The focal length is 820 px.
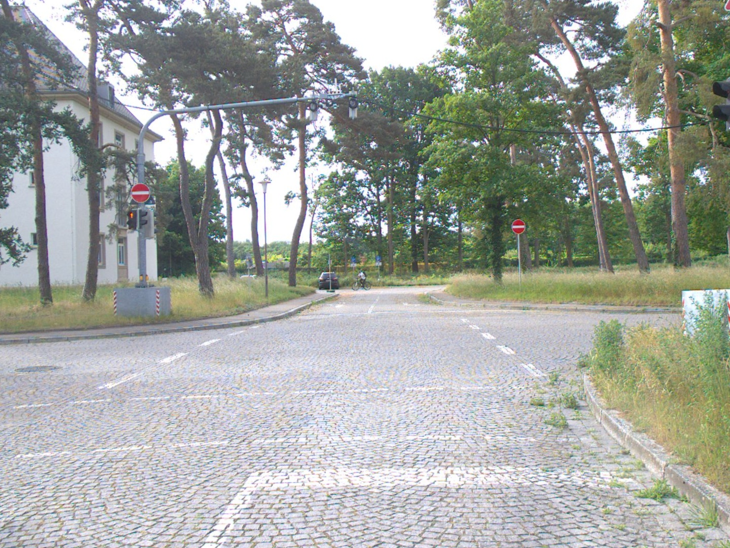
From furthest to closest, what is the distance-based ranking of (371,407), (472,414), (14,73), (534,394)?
(14,73) > (534,394) > (371,407) > (472,414)

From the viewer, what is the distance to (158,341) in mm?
20135

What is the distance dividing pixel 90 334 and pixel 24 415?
43.9ft

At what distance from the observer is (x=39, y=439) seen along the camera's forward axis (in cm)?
838

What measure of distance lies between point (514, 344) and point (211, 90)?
17.1 meters

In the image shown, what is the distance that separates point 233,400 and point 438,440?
3.58 meters

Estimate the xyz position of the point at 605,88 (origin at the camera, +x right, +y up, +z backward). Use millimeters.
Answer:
(10879, 8020, -36568)

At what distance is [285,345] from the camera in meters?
17.1

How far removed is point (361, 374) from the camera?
12.0 m

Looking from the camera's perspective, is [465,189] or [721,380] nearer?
[721,380]

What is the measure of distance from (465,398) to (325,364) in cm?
428

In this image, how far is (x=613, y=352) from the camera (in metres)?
9.95

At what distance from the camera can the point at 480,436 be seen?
7.54 m

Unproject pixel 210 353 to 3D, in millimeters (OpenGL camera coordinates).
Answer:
(-2934, -1452, -15904)

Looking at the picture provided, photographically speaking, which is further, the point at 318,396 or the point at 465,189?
the point at 465,189

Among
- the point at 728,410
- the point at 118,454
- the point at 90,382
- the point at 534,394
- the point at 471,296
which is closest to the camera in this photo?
the point at 728,410

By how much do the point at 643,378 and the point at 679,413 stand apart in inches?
41.1

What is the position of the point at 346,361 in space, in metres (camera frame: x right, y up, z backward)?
(-0.30, -1.37, -13.68)

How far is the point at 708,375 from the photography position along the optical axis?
6594 mm

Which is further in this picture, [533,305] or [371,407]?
[533,305]

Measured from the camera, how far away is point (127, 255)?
59644 mm

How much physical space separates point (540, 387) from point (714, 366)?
3.83 m

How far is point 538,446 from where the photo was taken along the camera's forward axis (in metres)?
7.09
